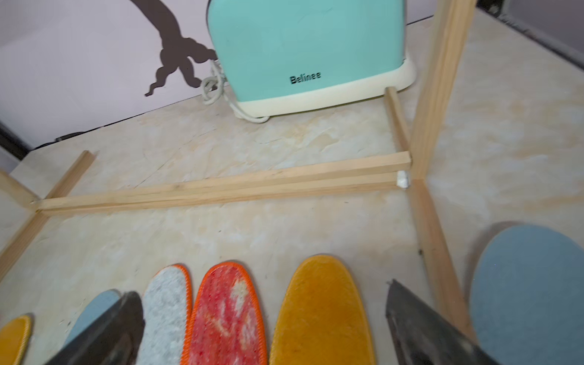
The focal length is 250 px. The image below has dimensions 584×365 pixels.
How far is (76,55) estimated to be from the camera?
0.50 metres

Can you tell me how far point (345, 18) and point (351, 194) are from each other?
19.6cm

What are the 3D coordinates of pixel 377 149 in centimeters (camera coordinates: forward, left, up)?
(31.8, -10.2, 3.9)

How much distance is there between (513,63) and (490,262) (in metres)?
0.27

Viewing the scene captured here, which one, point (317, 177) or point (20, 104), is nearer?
point (317, 177)

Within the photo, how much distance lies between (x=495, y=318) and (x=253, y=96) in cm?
34.7

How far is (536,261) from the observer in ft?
0.68

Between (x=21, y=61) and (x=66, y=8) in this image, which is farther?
(x=21, y=61)

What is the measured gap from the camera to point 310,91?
0.37 metres

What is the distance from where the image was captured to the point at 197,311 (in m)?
0.24

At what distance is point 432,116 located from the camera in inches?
7.73

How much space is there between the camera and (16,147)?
637 millimetres

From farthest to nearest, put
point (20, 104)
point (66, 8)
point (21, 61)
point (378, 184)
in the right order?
point (20, 104) → point (21, 61) → point (66, 8) → point (378, 184)

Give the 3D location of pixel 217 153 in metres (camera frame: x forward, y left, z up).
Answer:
(0.396, 0.123, 0.045)

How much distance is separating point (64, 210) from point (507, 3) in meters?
0.84

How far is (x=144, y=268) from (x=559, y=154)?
1.460 ft

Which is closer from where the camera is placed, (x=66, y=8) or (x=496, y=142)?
(x=496, y=142)

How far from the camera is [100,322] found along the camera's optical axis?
74 millimetres

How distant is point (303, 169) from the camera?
27.7 centimetres

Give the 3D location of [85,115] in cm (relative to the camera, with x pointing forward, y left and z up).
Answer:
(61.1, 56.4, 16.9)

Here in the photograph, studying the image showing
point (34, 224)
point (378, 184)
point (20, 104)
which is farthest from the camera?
point (20, 104)

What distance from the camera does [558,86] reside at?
0.992 feet

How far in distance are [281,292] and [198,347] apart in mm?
86
